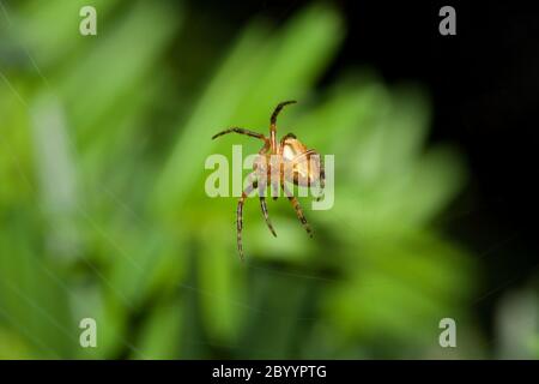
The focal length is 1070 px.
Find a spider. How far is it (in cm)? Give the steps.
Pixel: (284, 169)
Opposite edges: (242, 259), (294, 101)
Apparent span = √((294 - 242)² + (259 - 101)²) = 166 px
Actual span ≈ 1.9 cm
Distance from the camera = focal length × actual span / apparent span = 1070 × 1.9 / 166 = 12.2 cm
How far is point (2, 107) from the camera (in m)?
0.11
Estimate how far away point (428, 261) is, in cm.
11.4
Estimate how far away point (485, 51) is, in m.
0.14
